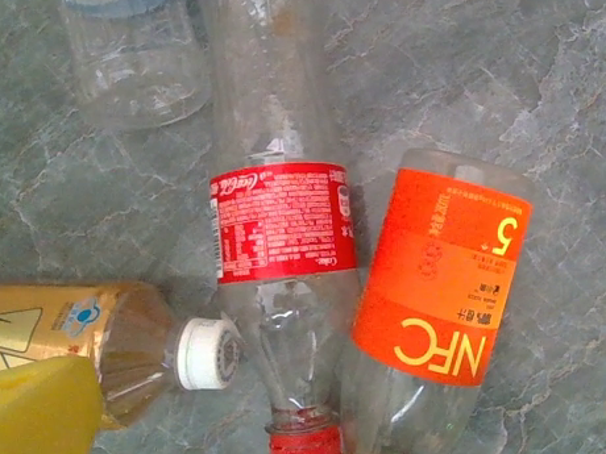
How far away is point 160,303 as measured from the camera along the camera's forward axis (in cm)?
25.1

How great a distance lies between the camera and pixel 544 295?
0.236m

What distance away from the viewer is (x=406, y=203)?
20.2 centimetres

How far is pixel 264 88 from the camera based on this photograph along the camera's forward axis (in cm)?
22.0

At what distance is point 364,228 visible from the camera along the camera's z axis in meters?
0.260

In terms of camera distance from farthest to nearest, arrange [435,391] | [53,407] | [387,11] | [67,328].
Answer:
1. [387,11]
2. [67,328]
3. [435,391]
4. [53,407]

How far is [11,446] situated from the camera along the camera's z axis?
7.8 centimetres

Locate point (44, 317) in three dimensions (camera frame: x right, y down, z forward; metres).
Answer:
(-0.108, 0.038, 0.231)

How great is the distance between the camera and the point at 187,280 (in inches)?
11.07

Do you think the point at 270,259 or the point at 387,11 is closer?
the point at 270,259

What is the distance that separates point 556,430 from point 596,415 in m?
0.019

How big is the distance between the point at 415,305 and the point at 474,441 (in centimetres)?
9.3

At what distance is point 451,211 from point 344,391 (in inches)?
3.51

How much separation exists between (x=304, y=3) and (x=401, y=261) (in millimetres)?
133

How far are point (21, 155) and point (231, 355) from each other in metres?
0.178

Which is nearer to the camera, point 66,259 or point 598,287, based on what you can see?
point 598,287

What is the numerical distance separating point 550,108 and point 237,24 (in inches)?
6.11

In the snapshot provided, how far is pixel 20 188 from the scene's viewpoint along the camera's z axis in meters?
0.310

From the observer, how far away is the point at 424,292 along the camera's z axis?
0.631ft

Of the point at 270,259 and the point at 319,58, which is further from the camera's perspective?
the point at 319,58

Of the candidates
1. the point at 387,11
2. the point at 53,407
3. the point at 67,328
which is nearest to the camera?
the point at 53,407

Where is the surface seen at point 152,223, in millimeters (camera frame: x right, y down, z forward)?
(-81, -3, 288)

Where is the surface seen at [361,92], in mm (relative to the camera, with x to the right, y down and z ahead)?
(31, -71, 265)
